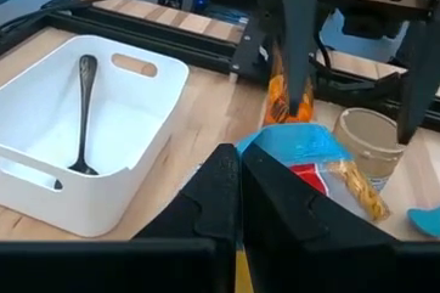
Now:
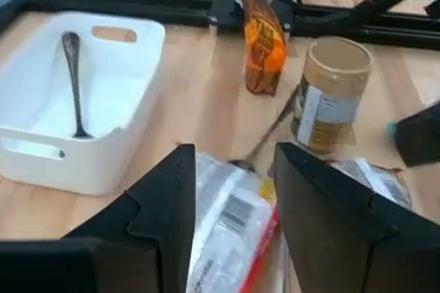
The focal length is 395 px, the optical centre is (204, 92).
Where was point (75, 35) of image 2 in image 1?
[94, 60]
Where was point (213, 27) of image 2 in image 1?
[233, 74]
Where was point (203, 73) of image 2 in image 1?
[217, 121]
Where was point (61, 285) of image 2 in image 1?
on the gripper
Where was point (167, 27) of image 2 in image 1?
[189, 67]
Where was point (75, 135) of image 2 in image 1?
[76, 166]
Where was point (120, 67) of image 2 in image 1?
[134, 100]
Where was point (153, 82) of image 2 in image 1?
[167, 122]
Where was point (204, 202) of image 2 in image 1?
hidden
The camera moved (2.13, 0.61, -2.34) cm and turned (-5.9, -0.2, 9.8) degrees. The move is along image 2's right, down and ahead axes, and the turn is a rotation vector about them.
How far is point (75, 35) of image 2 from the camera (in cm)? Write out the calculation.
Match in image 1: (94, 60)
Lens distortion: small
Without the rotation = (94, 60) rotated by (5.9, 0.2, -9.8) degrees = (87, 38)
Disparity in x = 87 - 75 = 12 px
Pixels from centre = 87 - 204 = -117 px
Depth = (focal length · move right - pixels from centre · move ahead) / disparity = (395 · 2.13 - (-117) · (-2.34)) / 12 = (841.35 - 273.78) / 12 = 567.57 / 12 = 47.3 cm
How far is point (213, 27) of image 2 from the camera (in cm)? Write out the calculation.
Match in image 1: (233, 74)
Lens distortion: small
Without the rotation = (233, 74) rotated by (5.9, 0.2, -9.8) degrees = (228, 28)
Disparity in x = 228 - 213 = 15 px
Pixels from centre = 228 - 204 = 24 px
Depth = (focal length · move right - pixels from centre · move ahead) / disparity = (395 · 2.13 - 24 · (-2.34)) / 15 = (841.35 - (-56.16)) / 15 = 897.51 / 15 = 59.8 cm
